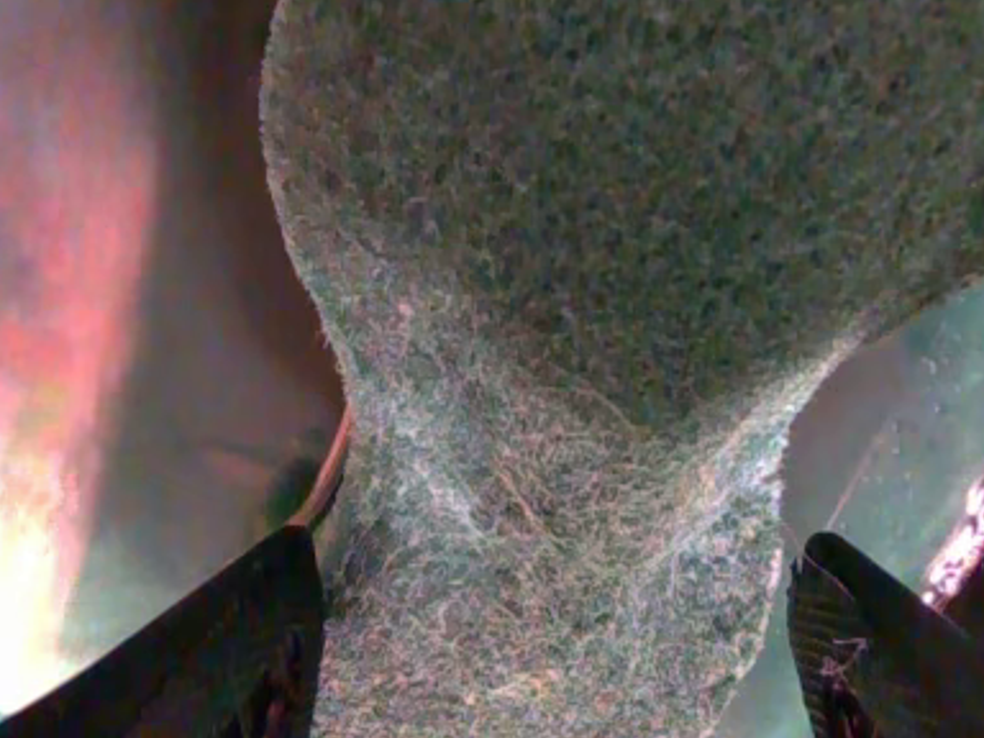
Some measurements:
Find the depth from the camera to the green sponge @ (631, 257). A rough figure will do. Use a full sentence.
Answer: The z-distance from the camera to the green sponge @ (631, 257) is 7 centimetres.
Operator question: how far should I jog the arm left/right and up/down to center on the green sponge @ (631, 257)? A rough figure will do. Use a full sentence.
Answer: Along its own axes, the gripper should go toward the green sponge @ (631, 257) by 1 centimetre right and 4 centimetres up.
